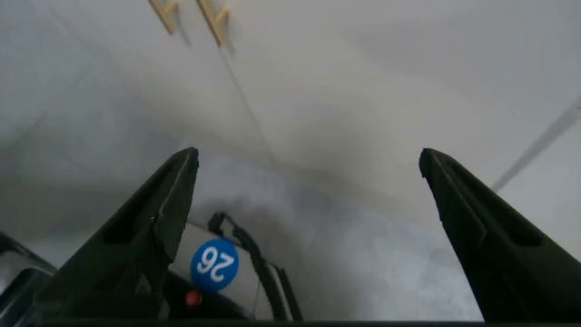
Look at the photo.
Q: how much behind the spot at (99, 109) is the spot at (130, 173)
No need to be exact. Don't use digits.
A: One hundred thirty-four millimetres
Q: how much behind the spot at (424, 207) is the spot at (110, 159)
No need to be exact. Don't use digits.
A: Two hundred sixty-seven millimetres
Q: how much behind the spot at (391, 45) is the spot at (408, 294)
No need to be exact. Don't use digits.
A: Three hundred eighty-one millimetres
Q: What's the depth to the spot at (431, 296)? No need to be exact. Don't use digits.
A: Six hundred twenty-seven millimetres
Q: Estimate how far the spot at (110, 159) lies from the spot at (391, 45) in the physical scene. No need to be exact. Don't use digits.
A: Seven hundred ninety-one millimetres
Q: If I drew a straight line from the spot at (130, 173) to the spot at (408, 294), how long would it be? No need to be exact. Don't use digits.
A: Eight hundred millimetres
